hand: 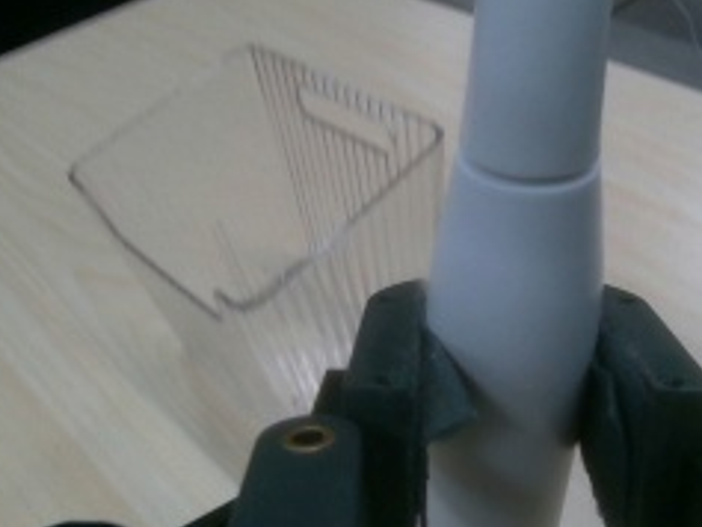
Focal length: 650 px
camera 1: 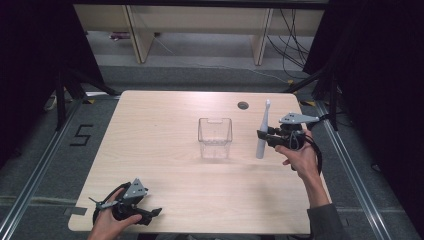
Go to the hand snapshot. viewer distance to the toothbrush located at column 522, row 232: 7.6 centimeters
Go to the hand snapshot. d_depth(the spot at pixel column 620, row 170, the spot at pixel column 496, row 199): 28.4 centimeters
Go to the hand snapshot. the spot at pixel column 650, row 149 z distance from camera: 37.0 centimeters
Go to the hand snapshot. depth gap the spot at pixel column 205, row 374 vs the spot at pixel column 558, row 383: 21.9 centimeters
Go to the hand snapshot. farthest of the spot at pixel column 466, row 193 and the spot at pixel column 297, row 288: the spot at pixel column 297, row 288
